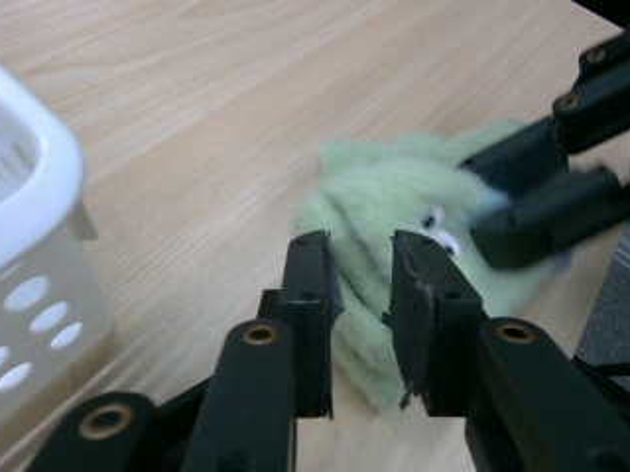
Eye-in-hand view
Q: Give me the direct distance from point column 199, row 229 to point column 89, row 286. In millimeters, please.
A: 62 mm
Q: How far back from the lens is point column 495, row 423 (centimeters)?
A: 7 cm
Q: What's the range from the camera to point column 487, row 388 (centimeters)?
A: 7 cm
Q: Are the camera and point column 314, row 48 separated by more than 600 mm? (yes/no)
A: no
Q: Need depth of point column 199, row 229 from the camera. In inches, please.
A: 7 in
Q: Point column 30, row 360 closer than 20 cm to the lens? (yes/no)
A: yes
